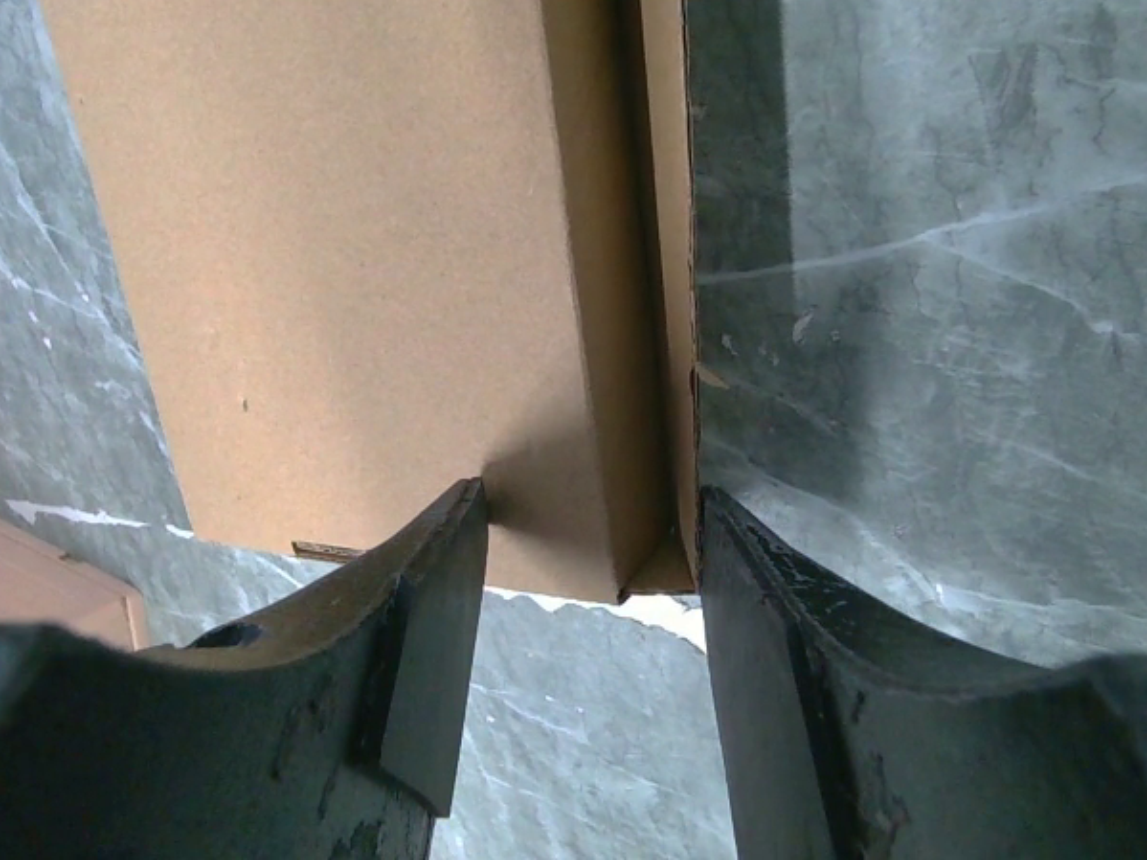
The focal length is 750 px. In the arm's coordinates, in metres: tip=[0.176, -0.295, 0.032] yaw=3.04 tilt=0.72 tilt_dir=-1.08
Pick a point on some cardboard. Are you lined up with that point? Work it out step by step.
Cardboard: at (359, 146)
Spot straight below the gripper: (607, 499)
Offset right in the picture ~ -0.046 m
Offset up in the picture ~ 0.068 m
Picture right, in the arm's axes = (cos(yaw), sin(yaw)) = (cos(3.04), sin(3.04)) = (-0.995, 0.101)
Picture up, in the arm's axes = (-sin(yaw), cos(yaw)) = (-0.101, -0.995)
Move = offset right * picture right + offset up * picture up = -0.046 * (-0.995, 0.101) + 0.068 * (-0.101, -0.995) = (0.039, -0.072) m
Target = tip + move = (0.176, -0.295) + (0.039, -0.072) = (0.215, -0.367) m
Distance to move = sqrt(0.039**2 + (-0.072)**2) = 0.082 m
Lined up (within 0.02 m)? 0.082 >= 0.02, so no
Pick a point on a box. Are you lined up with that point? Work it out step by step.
Box: at (39, 587)
Spot straight below the gripper: (607, 499)
Offset right in the picture ~ -0.255 m
Offset up in the picture ~ -0.089 m
Picture right, in the arm's axes = (cos(yaw), sin(yaw)) = (cos(3.04), sin(3.04)) = (-0.995, 0.101)
Picture up, in the arm's axes = (-sin(yaw), cos(yaw)) = (-0.101, -0.995)
Move = offset right * picture right + offset up * picture up = -0.255 * (-0.995, 0.101) + (-0.089) * (-0.101, -0.995) = (0.263, 0.063) m
Target = tip + move = (0.176, -0.295) + (0.263, 0.063) = (0.439, -0.232) m
Distance to move = sqrt(0.263**2 + 0.063**2) = 0.270 m
Lined up (within 0.02 m)? 0.270 >= 0.02, so no
